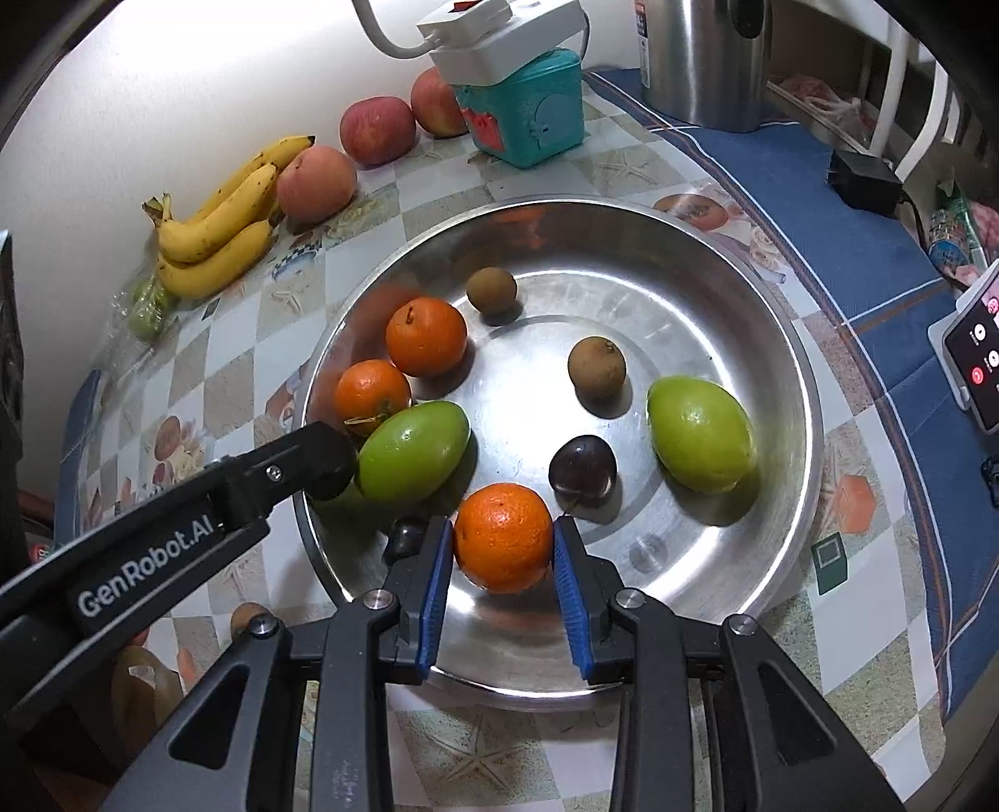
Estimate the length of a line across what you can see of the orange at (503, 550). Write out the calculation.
Real size ≈ 3.5 cm
Opposite edges: (503, 483), (503, 593)
Size in pixels = 593 − 483 = 110 px
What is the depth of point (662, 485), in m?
0.154
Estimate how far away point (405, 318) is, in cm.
17.2
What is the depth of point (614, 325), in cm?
18.2
